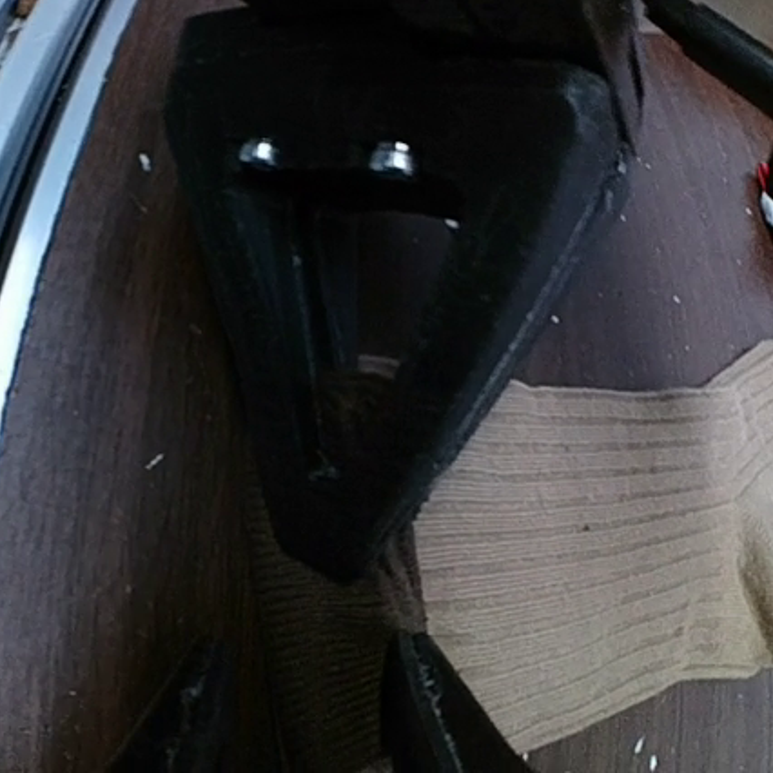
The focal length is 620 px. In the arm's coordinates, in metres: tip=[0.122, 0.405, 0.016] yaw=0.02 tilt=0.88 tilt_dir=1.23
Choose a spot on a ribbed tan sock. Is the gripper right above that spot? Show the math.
Ribbed tan sock: at (614, 541)
Going straight down, the gripper lands at: (306, 662)
Error right in the image ≈ 0.081 m
Error up in the image ≈ 0.018 m
Image right, in the arm's axes = (cos(yaw), sin(yaw)) = (cos(0.02), sin(0.02)) = (1.000, 0.020)
Image up, in the arm's axes = (-sin(yaw), cos(yaw)) = (-0.020, 1.000)
Move = error right · image right + error up · image up = 0.081 · (1.000, 0.020) + 0.018 · (-0.020, 1.000) = (0.081, 0.020) m
Target = tip + move = (0.122, 0.405) + (0.081, 0.020) = (0.203, 0.425) m
Distance to move = √(0.081² + 0.020²) = 0.083 m
Lined up (within 0.02 m)? 0.083 ≥ 0.02, so no
